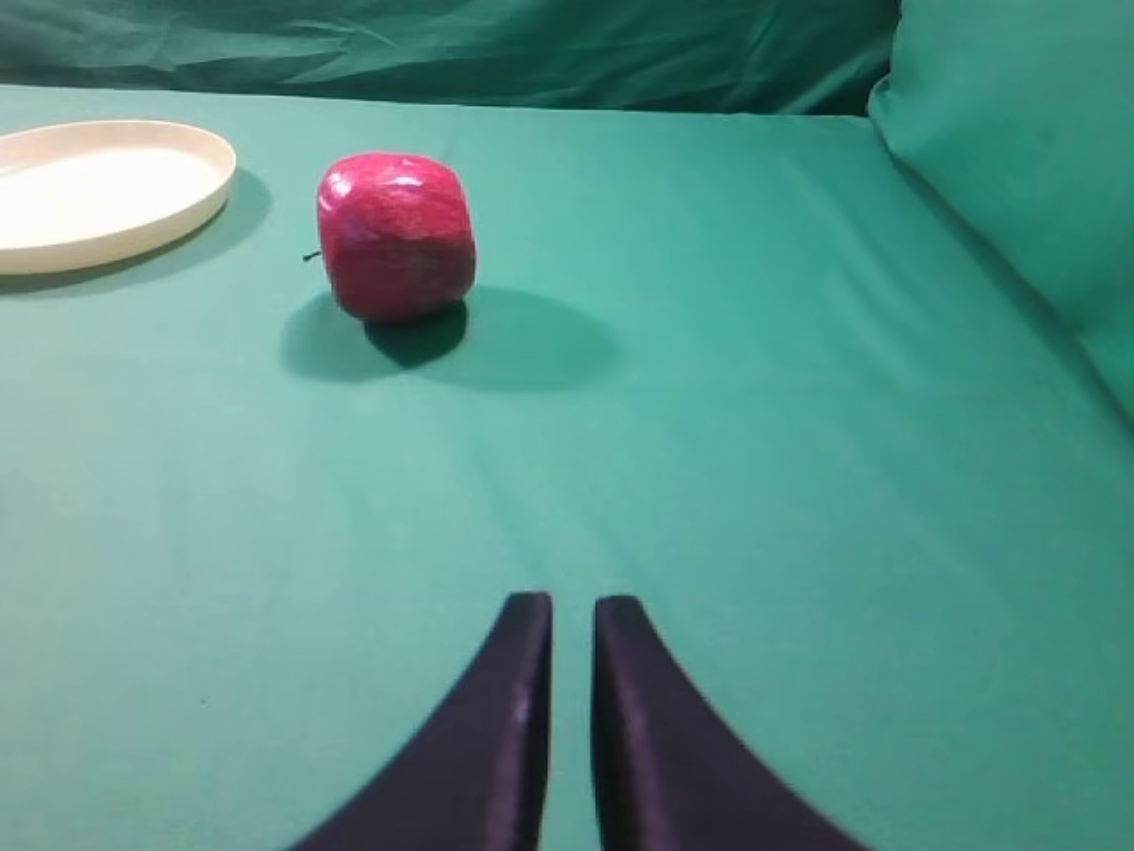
Q: Would the magenta-red apple be in the half of this photo touching the neighbouring image if the neighbour went on the left?
A: Yes
Q: Would the magenta-red apple sit on the left once the photo is rotated through 180 degrees?
A: No
